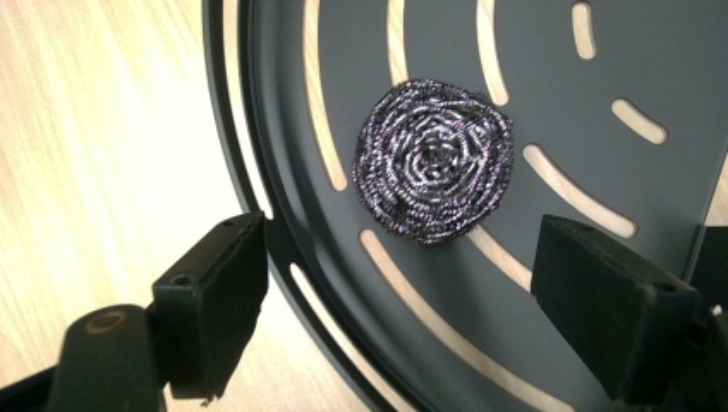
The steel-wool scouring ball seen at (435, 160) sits 5 in from the camera.
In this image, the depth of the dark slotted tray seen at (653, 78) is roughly 6 in.
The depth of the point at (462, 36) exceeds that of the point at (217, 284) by 4 in.
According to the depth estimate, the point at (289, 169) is 7 in from the camera.
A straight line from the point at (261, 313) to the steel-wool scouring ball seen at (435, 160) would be 4 in long.
